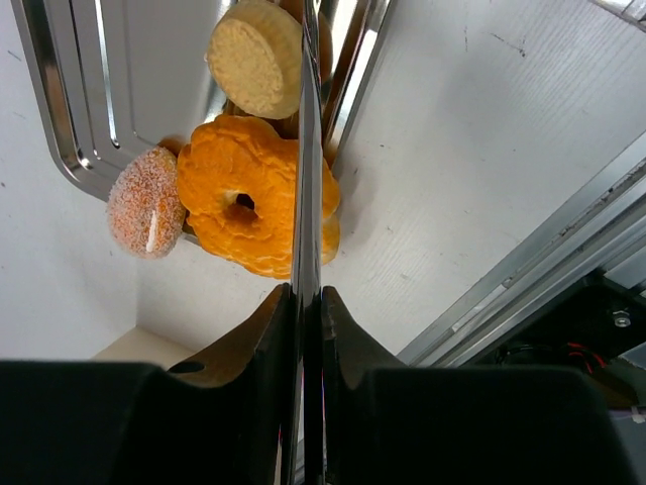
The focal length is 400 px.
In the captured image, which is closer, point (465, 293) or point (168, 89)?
point (168, 89)

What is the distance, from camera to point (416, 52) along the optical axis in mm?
227

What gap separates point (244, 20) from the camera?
8.23 inches

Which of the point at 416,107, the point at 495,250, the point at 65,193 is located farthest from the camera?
the point at 65,193

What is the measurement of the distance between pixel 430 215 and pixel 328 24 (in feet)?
0.48

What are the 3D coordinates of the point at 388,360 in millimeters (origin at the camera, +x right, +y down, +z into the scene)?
(13, 23, 81)

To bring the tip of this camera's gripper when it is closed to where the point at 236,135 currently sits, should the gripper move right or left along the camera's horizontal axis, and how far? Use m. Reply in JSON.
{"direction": "left", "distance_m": 0.050}

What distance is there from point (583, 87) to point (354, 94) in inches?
5.07

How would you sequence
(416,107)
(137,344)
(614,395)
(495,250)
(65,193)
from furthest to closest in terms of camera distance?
(137,344) > (65,193) > (614,395) > (495,250) > (416,107)

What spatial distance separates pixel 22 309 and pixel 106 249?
352 mm

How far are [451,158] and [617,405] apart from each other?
0.29 meters

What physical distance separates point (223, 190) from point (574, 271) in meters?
0.27

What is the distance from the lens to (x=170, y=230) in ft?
1.11

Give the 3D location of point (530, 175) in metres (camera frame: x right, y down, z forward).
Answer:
(0.133, -0.047, 0.251)

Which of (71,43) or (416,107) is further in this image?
(71,43)

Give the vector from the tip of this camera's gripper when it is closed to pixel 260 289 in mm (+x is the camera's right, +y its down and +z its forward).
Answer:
(-60, 27, 273)

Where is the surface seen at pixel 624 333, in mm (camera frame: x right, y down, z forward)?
(233, 66, 302)

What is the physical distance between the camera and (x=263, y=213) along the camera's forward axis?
281mm

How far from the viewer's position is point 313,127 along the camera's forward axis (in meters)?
0.14

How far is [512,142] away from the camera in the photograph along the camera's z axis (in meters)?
0.24

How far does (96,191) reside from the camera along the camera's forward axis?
0.40 metres

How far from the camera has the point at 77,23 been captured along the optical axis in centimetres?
28.7

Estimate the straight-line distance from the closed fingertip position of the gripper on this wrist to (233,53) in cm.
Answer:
15.2

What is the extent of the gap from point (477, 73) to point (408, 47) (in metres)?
0.04

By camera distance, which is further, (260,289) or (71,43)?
(260,289)

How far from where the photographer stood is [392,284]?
35.4cm

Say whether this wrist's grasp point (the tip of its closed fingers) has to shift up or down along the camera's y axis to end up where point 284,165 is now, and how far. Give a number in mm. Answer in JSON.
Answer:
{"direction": "up", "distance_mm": 70}
